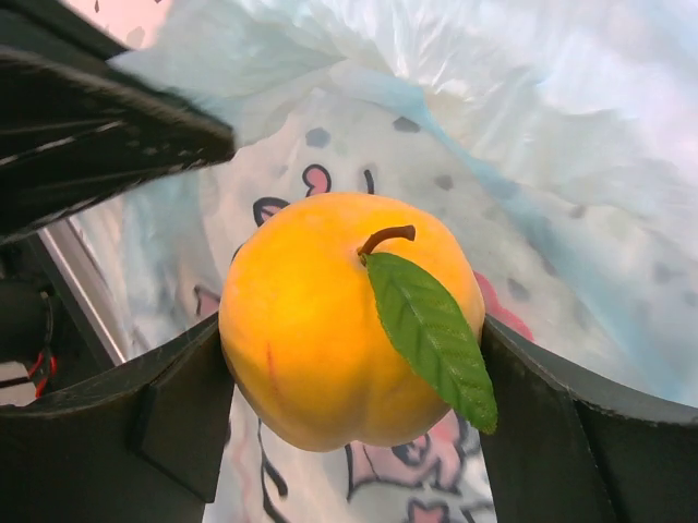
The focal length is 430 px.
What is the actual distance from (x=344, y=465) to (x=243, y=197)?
0.569ft

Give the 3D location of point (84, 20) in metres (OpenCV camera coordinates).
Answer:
(-0.072, -0.066, 0.112)

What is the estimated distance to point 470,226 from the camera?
0.727ft

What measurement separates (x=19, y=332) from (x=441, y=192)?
0.303 meters

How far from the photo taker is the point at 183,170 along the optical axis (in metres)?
0.147

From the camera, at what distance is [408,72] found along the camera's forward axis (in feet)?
0.764

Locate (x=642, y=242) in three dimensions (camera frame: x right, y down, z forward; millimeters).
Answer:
(130, -12, 194)

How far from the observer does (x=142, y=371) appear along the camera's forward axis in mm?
90

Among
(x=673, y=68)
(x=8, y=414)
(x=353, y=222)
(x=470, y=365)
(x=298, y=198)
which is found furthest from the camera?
(x=298, y=198)

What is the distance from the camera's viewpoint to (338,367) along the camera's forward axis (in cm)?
9.2

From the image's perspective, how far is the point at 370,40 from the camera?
241 millimetres

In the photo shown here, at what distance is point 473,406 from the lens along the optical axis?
0.267 ft

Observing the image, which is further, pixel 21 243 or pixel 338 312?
pixel 21 243

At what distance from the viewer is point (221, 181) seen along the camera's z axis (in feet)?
0.911

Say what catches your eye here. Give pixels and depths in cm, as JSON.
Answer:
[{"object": "orange-yellow toy fruit", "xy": [349, 318], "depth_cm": 9.3}]

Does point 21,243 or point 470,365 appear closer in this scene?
point 470,365

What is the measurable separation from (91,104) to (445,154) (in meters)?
0.164

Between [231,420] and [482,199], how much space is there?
0.671 feet
